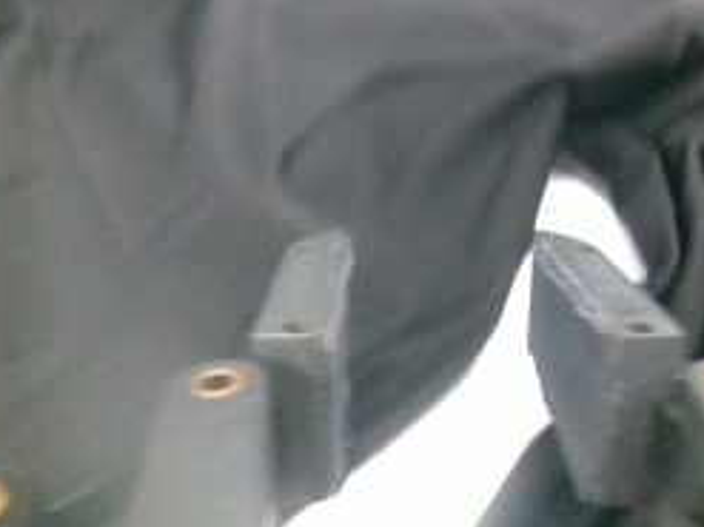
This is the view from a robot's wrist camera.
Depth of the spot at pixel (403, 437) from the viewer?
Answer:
13.1 cm
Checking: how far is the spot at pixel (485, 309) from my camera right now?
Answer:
13.2 cm
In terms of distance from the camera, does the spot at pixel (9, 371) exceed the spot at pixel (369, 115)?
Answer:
nope
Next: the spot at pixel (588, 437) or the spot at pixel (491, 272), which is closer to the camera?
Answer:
the spot at pixel (588, 437)
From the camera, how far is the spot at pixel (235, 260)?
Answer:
14.7 cm
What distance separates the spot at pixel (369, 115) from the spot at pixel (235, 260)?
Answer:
5.5 cm
